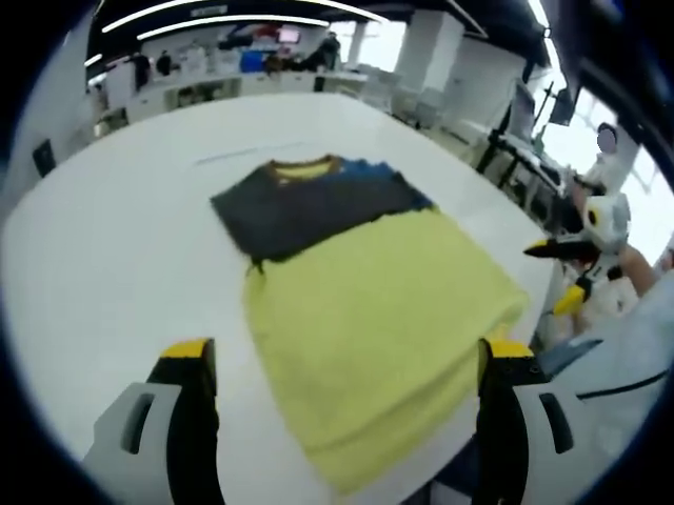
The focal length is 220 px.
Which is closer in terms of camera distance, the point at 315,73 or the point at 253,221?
the point at 253,221

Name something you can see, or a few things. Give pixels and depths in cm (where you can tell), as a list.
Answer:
- white tabletop (116,274)
- T-shirt (358,305): 22.3 cm

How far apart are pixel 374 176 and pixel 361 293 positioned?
0.24 meters

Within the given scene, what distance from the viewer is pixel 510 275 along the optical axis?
0.31 m

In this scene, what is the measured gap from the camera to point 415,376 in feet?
0.58

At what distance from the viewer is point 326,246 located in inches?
10.48

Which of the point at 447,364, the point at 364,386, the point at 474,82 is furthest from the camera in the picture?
the point at 474,82

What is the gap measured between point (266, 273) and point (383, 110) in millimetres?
2490

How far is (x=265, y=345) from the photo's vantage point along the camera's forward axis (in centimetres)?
17.4

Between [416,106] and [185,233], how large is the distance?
3548 millimetres

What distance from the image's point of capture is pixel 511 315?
0.25 meters

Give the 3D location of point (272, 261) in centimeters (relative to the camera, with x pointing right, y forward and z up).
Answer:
(-7.9, 23.2, -1.5)

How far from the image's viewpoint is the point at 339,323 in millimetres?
205

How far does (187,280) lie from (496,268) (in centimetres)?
43.4

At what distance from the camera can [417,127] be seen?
3.04 meters

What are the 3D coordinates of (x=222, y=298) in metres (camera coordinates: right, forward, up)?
(-0.122, 0.196, -0.051)

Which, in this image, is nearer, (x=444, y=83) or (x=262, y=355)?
(x=262, y=355)

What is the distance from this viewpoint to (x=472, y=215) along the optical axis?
1.331 ft
